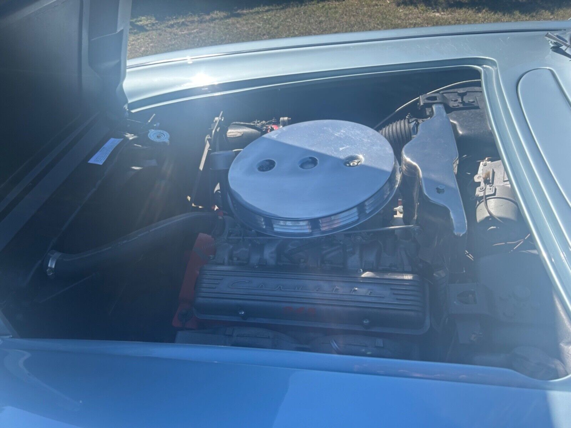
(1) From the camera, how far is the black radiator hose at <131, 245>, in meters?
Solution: Its depth is about 1.326 meters.
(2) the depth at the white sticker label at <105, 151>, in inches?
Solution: Maybe 56.7 inches.
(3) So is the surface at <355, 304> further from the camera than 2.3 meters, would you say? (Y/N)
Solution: N
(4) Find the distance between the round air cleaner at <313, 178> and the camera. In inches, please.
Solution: Approximately 54.0 inches.
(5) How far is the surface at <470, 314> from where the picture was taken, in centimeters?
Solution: About 123.5 centimeters from the camera.
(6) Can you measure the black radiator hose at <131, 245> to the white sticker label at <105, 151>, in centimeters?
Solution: Roughly 25.0 centimeters.
